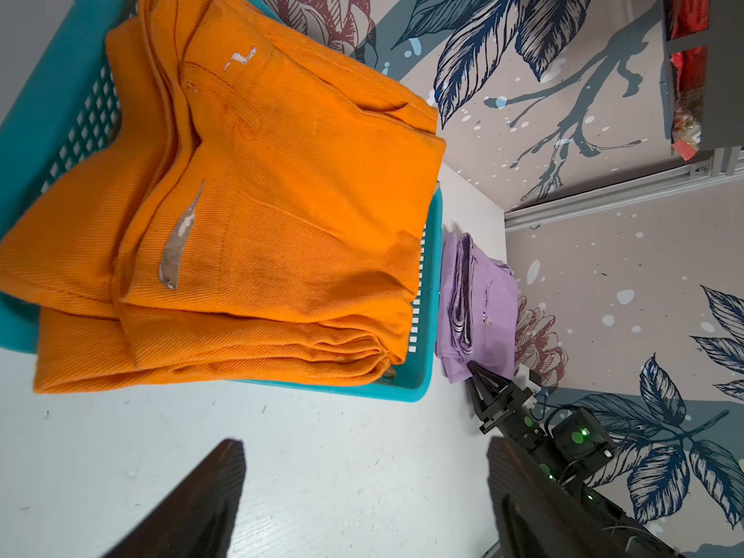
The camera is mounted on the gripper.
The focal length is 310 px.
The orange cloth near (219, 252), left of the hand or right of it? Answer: Hmm, left.
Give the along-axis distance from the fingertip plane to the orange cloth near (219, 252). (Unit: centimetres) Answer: Around 11.6 centimeters to go.
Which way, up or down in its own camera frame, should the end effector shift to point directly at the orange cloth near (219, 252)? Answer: Up from the camera's view.
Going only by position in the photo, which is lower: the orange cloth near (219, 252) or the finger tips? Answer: In the photo, the finger tips appear lower than the orange cloth near (219, 252).
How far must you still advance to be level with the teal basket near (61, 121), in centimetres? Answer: 11.0 centimeters more.
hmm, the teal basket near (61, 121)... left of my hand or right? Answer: Left for the teal basket near (61, 121).
